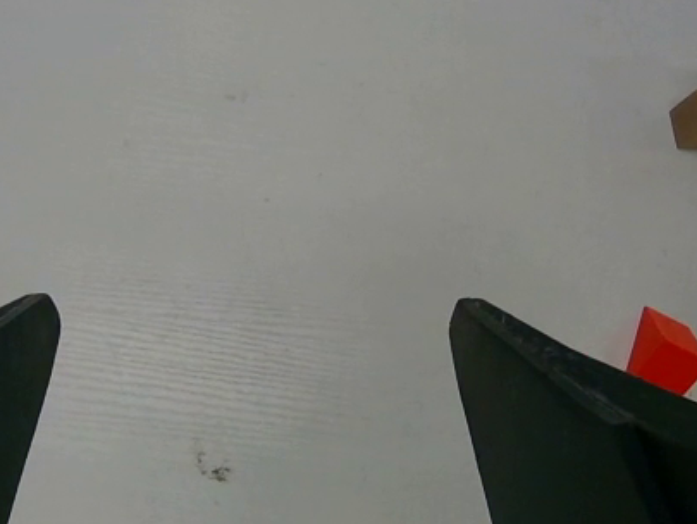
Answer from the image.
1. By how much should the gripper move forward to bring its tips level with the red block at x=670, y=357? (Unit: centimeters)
About 7.3 centimeters, forward only.
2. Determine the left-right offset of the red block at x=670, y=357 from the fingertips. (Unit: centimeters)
Estimate: 18.9 centimeters right.
